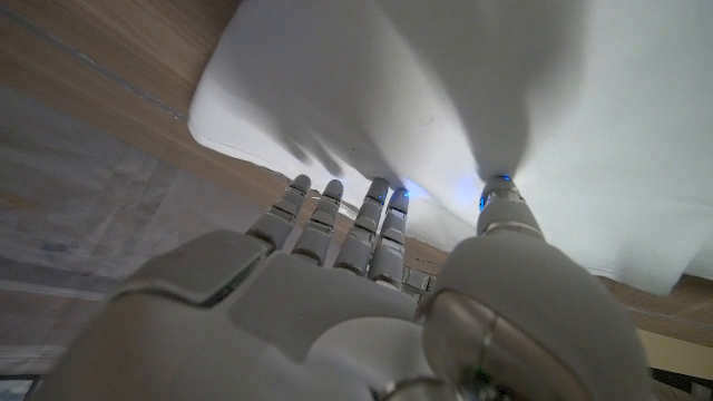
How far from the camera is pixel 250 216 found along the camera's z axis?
1.759 ft

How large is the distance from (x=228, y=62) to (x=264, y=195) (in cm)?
29.9

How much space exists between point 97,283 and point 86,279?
14 mm

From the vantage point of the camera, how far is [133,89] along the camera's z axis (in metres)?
0.187

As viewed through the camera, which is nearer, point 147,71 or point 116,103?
point 147,71

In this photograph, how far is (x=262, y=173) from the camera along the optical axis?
282mm

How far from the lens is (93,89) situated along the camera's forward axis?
0.706 ft

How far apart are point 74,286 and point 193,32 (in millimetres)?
431

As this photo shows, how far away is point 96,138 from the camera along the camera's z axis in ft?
1.163

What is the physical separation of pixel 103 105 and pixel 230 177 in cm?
14.5

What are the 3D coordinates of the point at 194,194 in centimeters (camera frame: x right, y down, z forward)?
(-30.4, -2.6, 45.3)

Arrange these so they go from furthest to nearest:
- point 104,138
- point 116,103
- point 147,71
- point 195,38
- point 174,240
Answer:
point 174,240 > point 104,138 > point 116,103 > point 147,71 > point 195,38

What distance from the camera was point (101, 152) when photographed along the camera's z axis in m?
0.360

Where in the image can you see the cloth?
[447, 100]

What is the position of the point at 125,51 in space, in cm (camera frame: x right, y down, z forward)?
(-13.4, -8.3, 14.1)

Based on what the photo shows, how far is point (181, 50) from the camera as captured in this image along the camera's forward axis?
12.2 cm

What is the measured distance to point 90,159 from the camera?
1.154ft

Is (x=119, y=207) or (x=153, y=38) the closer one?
(x=153, y=38)
